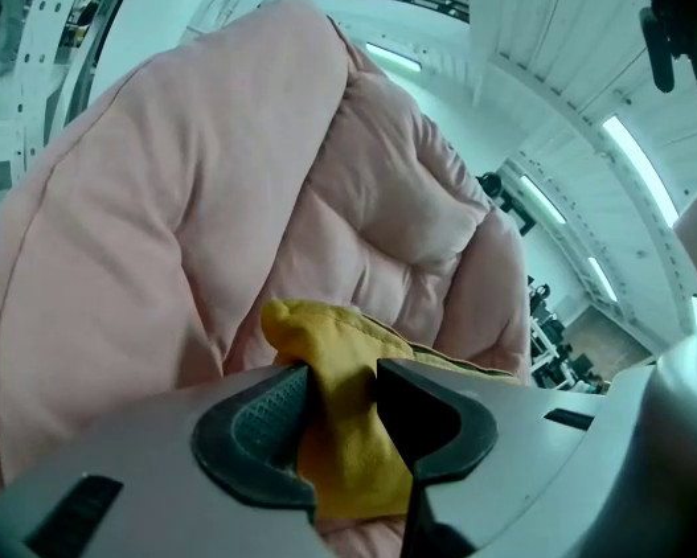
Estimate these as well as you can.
Operator: How far off is point (320, 78) from whoever took this picture?
[a] 7.0 centimeters
[b] 13.6 centimeters
Robot: b
Operator: Find the distance between point (229, 155) and the camera.
[a] 15.1 centimeters
[b] 9.8 centimeters
Robot: b
Operator: From where this photo was taken, how far away is point (169, 245)?
[a] 8.8 centimeters
[b] 2.0 centimeters
[c] 4.2 centimeters
[d] 18.6 centimeters
Robot: a
Operator: So how far is point (169, 245) from point (295, 349)?
[a] 9.1 centimeters
[b] 4.4 centimeters
[c] 18.8 centimeters
[d] 2.2 centimeters
Robot: a
Operator: Which of point (475, 302) and point (295, 349) is at the greater distance from the camera?
[a] point (295, 349)
[b] point (475, 302)
Robot: b
Operator: Work out how far point (310, 423) is from the camera's viewpoint.
[a] 18.0 centimeters
[b] 9.4 centimeters
Robot: b
Operator: Length of the straight line joining point (229, 155) and point (320, 78)?
[a] 12.9 centimeters
[b] 6.1 centimeters
Robot: a
